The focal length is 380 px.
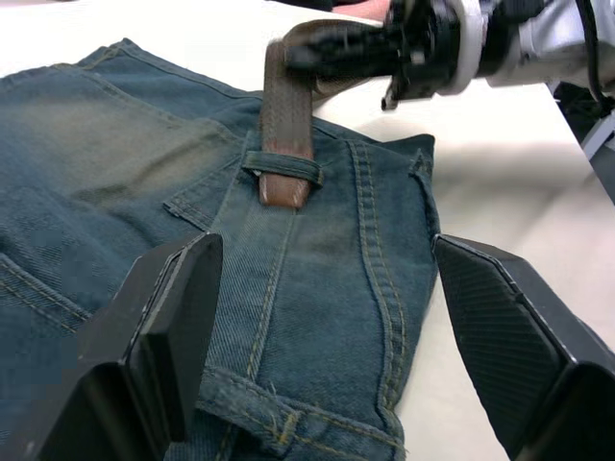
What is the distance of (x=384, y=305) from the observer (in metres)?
0.180

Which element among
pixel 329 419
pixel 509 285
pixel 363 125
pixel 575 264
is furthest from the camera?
pixel 363 125

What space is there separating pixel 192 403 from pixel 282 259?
129 millimetres

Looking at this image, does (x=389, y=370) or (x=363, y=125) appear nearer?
(x=389, y=370)

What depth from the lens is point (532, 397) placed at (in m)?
0.061

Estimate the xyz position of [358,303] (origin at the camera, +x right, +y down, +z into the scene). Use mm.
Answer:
(25, 35, 181)

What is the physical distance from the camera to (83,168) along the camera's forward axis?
0.774 feet

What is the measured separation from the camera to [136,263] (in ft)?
0.234

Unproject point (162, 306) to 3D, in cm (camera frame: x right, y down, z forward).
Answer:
(-2.4, 1.3, 6.2)

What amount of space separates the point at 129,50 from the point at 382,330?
358 mm

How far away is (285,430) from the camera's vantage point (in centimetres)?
13.3

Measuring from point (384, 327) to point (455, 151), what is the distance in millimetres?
175

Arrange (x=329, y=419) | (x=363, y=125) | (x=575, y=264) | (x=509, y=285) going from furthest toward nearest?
(x=363, y=125) > (x=575, y=264) > (x=329, y=419) > (x=509, y=285)

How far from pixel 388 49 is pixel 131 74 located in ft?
0.774

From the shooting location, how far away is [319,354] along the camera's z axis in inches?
6.26

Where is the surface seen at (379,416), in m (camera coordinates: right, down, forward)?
(0.028, 0.071, 0.142)

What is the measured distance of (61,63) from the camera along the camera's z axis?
33.5 cm

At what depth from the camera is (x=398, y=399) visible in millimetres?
148

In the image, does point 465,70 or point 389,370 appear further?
point 465,70

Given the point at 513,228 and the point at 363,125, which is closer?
the point at 513,228

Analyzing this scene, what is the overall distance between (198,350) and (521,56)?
0.836 feet

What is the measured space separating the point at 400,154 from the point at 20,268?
0.232 meters

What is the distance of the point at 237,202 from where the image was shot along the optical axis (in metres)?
0.227
